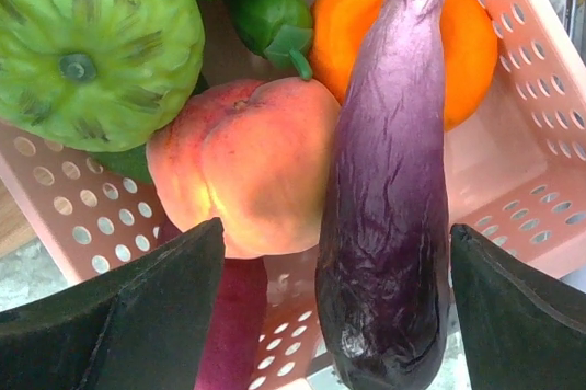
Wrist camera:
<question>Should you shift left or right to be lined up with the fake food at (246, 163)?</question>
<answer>It's left for the fake food at (246, 163).</answer>
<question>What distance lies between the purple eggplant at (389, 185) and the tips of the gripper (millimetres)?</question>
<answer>23 millimetres from the fingertips.</answer>
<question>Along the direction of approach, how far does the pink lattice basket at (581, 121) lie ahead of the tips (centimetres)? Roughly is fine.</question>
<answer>About 4 centimetres.</answer>
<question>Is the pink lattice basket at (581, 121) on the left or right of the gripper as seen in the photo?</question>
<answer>Right, as far as I can tell.</answer>
